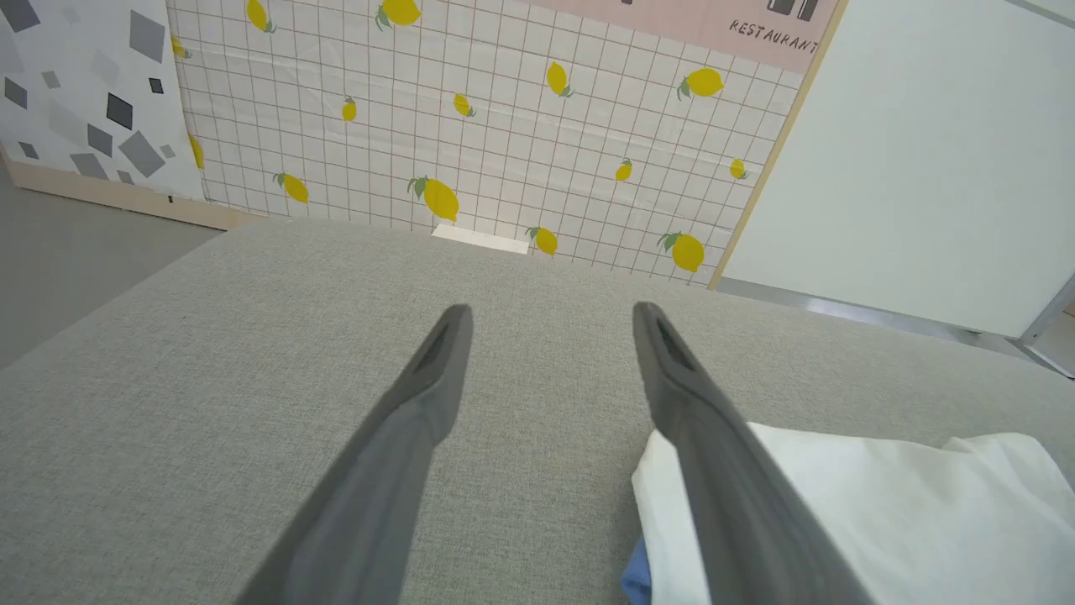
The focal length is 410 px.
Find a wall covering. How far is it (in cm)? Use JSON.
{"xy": [521, 120], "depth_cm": 84.8}
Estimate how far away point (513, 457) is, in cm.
23.4
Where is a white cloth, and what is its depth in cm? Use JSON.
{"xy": [946, 519], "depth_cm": 19.6}
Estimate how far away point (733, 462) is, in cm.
6.4
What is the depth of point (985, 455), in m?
0.221
